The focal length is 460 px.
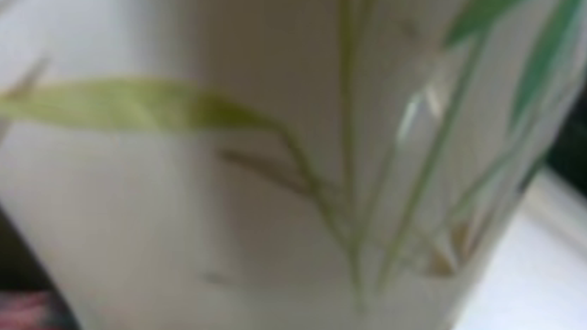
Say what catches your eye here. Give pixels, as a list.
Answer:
- white bottle (258, 164)

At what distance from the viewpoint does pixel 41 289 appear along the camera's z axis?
0.488 metres

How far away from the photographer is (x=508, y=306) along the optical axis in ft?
2.012

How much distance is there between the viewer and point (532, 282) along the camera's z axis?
0.572m

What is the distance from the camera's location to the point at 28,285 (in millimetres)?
485

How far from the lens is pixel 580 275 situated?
21.46 inches

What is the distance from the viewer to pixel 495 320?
64.0 cm

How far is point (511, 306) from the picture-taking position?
24.07 inches
